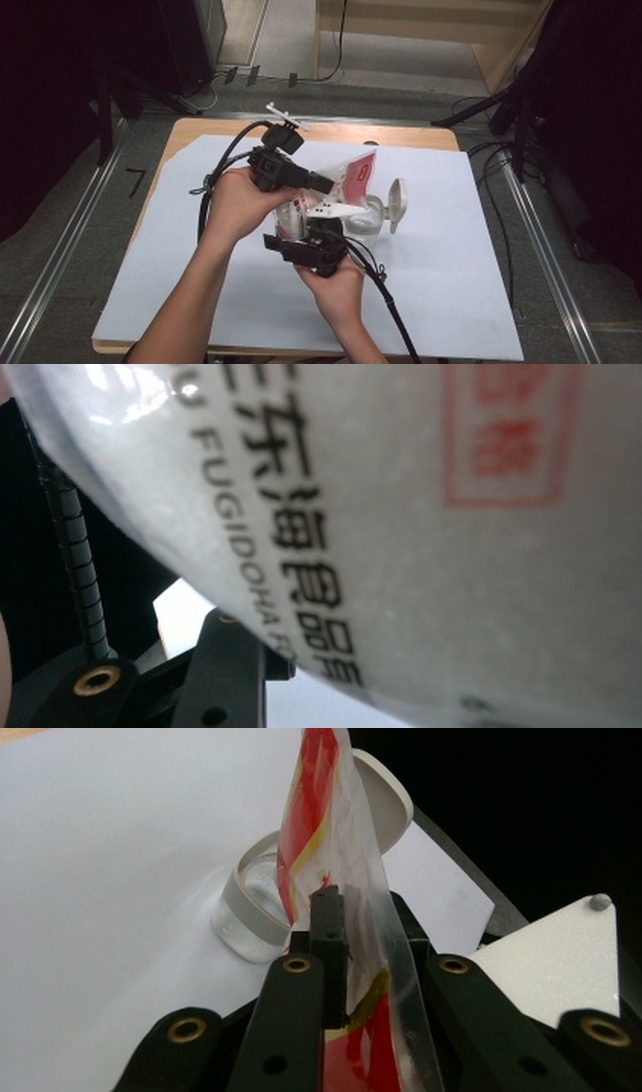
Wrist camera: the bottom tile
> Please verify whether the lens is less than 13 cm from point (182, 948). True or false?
False
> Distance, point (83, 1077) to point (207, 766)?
About 31.6 cm
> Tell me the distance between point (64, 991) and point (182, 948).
About 8.7 cm
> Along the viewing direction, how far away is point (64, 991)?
About 24.2 cm
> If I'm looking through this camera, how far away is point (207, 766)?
About 37.1 cm
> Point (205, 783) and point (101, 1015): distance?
About 25.0 cm
